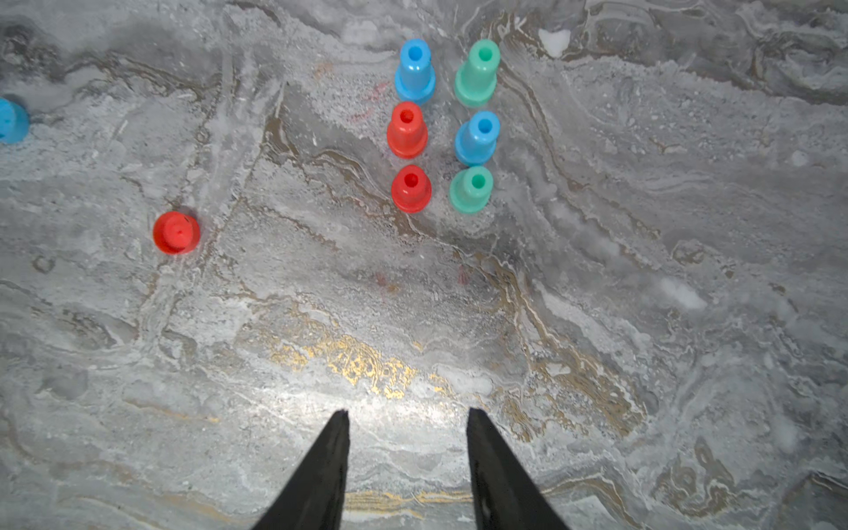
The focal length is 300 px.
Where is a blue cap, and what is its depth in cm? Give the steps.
Location: (416, 74)
Edge pixels: (396, 71), (434, 71)
Size in pixels = 434 - 396 = 38 px
Actual size: about 2.2 cm
Depth = focal length * actual size / size in pixels = 300 * 2.2 / 38 = 17.4 cm
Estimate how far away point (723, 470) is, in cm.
20.0
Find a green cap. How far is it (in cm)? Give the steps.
Location: (475, 81)
Edge pixels: (460, 67), (496, 78)
Size in pixels = sqrt((496 - 460)^2 + (78 - 67)^2) = 38 px
Actual size: about 2.2 cm
Depth = focal length * actual size / size in pixels = 300 * 2.2 / 38 = 17.4 cm
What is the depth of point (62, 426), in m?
0.201
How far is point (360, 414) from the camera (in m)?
0.201
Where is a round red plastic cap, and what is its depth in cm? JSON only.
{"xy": [410, 186], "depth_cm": 17.4}
